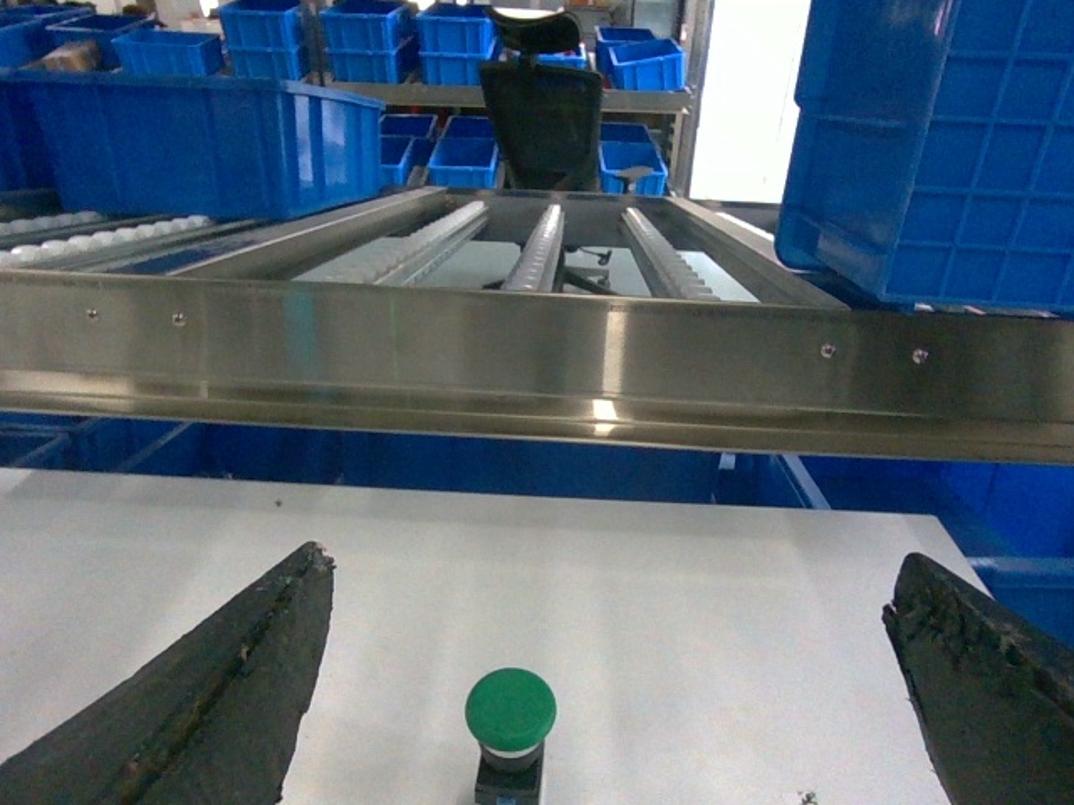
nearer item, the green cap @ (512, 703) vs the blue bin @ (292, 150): The green cap
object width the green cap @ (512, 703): 37 millimeters
